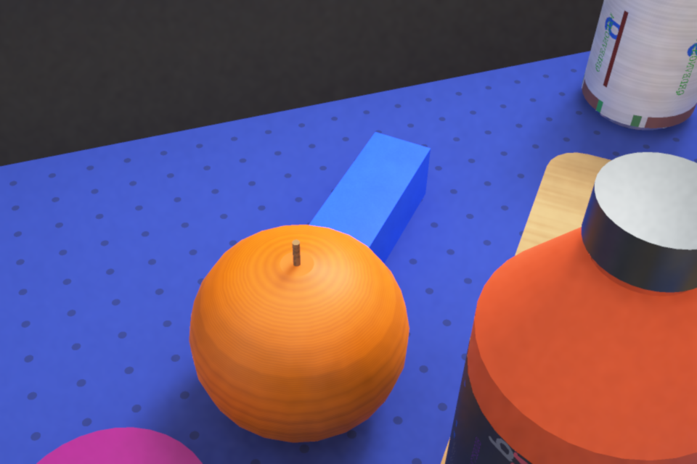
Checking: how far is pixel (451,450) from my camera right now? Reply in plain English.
Measured from the camera, pixel (451,450) is 243 millimetres away.
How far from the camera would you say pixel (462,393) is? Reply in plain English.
Pixel (462,393) sits 221 millimetres from the camera.
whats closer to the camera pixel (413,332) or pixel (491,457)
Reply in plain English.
In the depth comparison of pixel (413,332) and pixel (491,457), the closer one is pixel (491,457).
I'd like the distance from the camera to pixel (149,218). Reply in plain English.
As far as I can tell, pixel (149,218) is 385 millimetres from the camera.
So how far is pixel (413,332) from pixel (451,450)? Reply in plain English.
The straight-line distance between pixel (413,332) and pixel (451,450) is 100 millimetres.
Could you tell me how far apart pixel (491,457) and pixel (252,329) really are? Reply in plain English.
Taking depth into account, pixel (491,457) and pixel (252,329) are 88 millimetres apart.
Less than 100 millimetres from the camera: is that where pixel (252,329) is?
no
